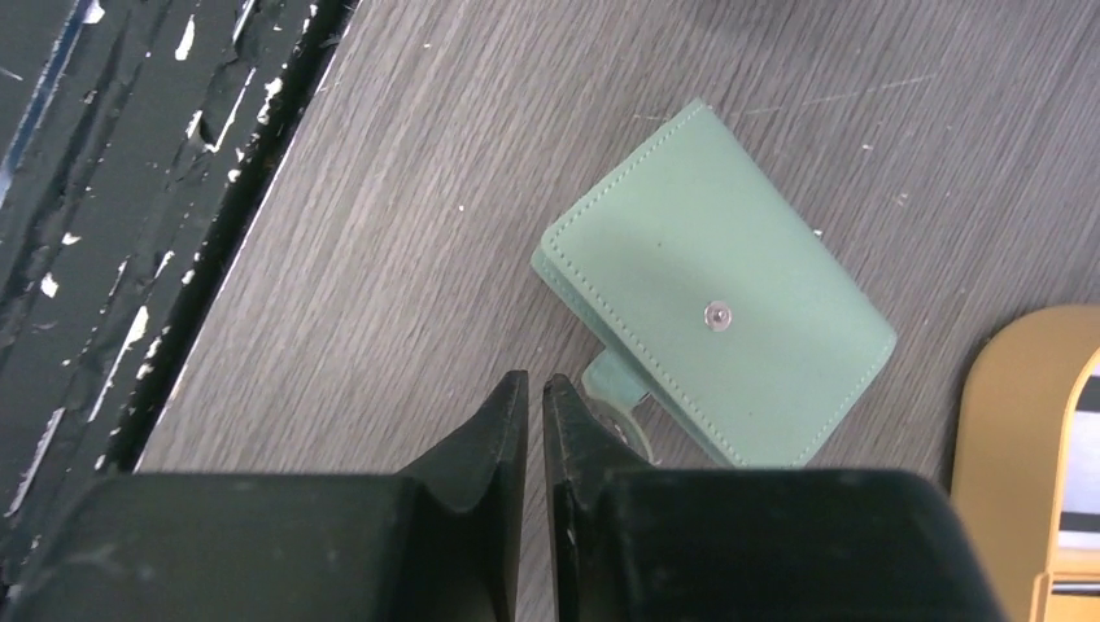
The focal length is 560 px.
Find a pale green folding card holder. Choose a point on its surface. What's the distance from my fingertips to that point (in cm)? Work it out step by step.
Where the fingertips would meet: at (531, 386), depth ≈ 14.9 cm
Pale green folding card holder: at (742, 331), depth ≈ 16.4 cm
Forward = object depth - fingertip depth = 16.4 - 14.9 = 1.5 cm
Right of the fingertips ≈ 6.1 cm
Down from the fingertips ≈ -1.4 cm
Distance = sqrt(forward^2 + right^2 + down^2) = sqrt(1.5^2 + 6.1^2 + (-1.4)^2) = 6.4 cm
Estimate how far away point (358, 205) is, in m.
0.18
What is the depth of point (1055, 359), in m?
0.17
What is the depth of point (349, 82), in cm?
17.9
